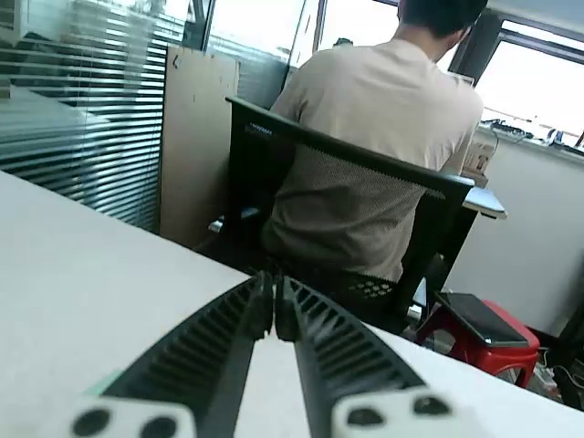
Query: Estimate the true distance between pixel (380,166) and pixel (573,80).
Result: About 1.89 m.
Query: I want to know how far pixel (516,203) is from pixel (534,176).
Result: 0.16 m or so.
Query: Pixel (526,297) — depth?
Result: Around 2.24 m.
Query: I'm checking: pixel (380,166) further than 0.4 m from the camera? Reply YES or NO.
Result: YES
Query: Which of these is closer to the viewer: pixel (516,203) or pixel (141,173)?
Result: Pretty sure it's pixel (141,173).
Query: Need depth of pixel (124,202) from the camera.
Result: 1.20 m from the camera.
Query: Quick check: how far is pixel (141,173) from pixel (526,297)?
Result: Approximately 2.08 m.
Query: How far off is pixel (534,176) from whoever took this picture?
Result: Around 2.10 m.
